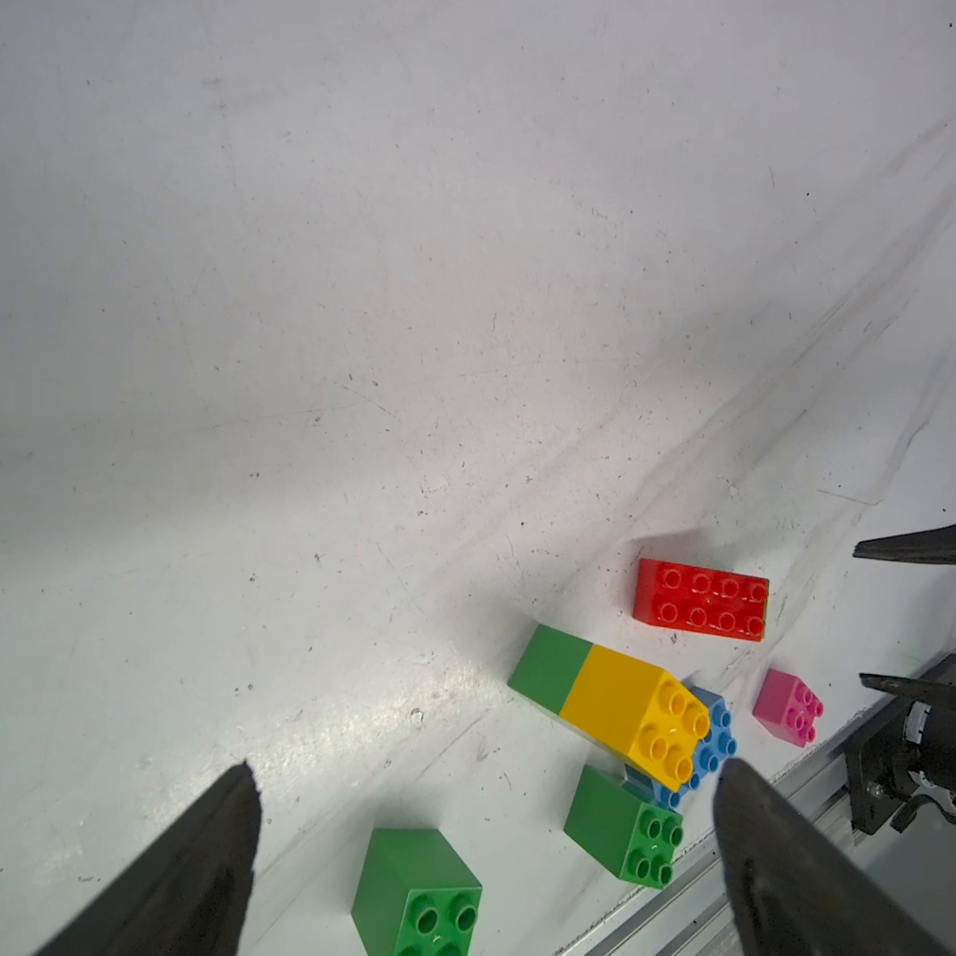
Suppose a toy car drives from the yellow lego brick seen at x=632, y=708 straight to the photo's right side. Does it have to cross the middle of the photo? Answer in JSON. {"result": "no"}
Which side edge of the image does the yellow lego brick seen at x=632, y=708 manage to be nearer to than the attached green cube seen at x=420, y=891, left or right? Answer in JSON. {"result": "right"}
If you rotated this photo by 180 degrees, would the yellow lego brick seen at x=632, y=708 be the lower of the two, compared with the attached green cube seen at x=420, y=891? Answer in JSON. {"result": "yes"}
